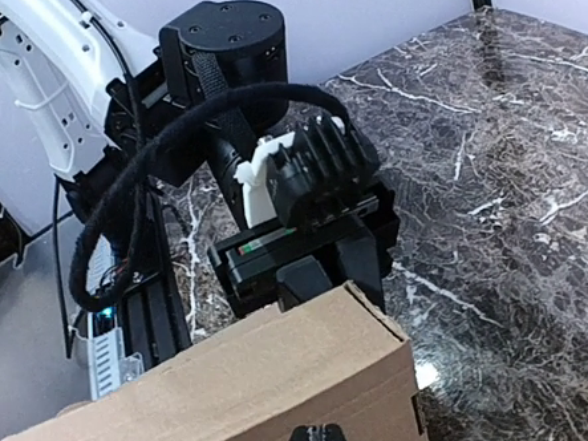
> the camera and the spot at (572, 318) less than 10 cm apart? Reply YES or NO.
NO
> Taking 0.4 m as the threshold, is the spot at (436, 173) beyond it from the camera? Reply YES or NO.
YES
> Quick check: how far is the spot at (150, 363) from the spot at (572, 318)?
38.9 cm
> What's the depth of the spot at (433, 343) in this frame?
34.0 cm
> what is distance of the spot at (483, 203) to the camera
42.2 cm
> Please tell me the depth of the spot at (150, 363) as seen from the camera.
43.1 cm
